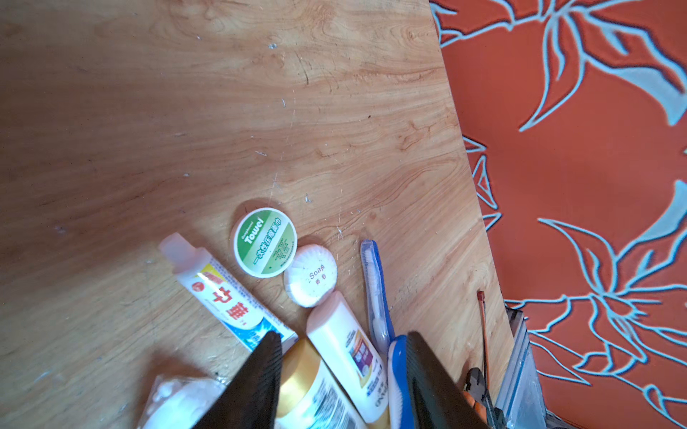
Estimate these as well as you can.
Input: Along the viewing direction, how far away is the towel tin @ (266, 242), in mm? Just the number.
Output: 168
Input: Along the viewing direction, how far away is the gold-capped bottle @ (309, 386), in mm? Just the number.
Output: 162
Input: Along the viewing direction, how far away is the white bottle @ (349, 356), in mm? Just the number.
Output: 184
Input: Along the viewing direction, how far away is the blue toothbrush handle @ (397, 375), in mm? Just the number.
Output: 206
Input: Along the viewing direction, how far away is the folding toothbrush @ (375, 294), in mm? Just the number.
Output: 230
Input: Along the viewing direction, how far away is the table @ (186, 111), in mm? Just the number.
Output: 151
